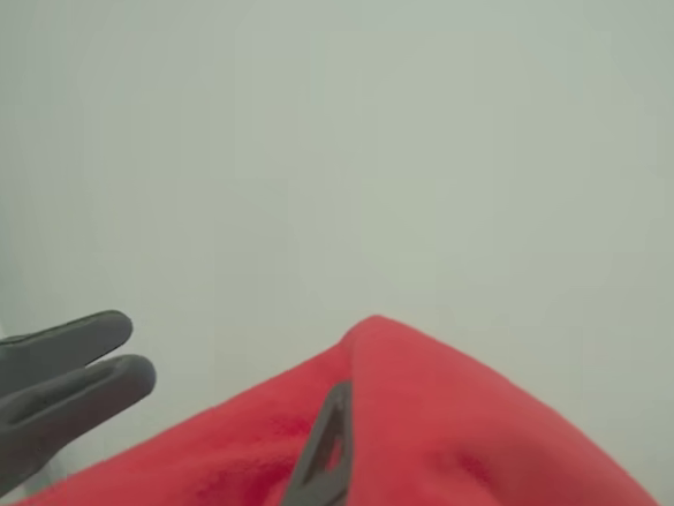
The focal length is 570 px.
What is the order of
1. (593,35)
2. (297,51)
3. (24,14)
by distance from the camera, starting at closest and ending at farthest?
(593,35) < (297,51) < (24,14)

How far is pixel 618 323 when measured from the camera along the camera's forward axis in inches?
22.52

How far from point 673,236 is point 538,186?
0.447ft

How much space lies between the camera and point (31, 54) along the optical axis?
30.72 inches

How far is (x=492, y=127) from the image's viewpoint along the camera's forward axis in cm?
58.3

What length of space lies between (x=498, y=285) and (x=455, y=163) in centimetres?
13.7

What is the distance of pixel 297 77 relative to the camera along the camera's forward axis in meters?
0.652

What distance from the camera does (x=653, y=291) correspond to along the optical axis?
0.553 meters

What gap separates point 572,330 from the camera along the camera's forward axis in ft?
1.942

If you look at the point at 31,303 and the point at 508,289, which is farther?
the point at 31,303

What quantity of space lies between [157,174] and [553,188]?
47.9 cm

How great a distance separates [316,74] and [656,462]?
0.565 m

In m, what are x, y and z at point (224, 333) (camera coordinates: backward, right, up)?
(-0.771, -0.155, -0.110)

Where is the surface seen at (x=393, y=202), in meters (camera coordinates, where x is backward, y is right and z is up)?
(-0.640, 0.061, 0.055)

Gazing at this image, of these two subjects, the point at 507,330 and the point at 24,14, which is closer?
the point at 507,330

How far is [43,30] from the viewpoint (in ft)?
2.510

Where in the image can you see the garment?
[454,495]

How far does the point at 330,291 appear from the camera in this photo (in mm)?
696
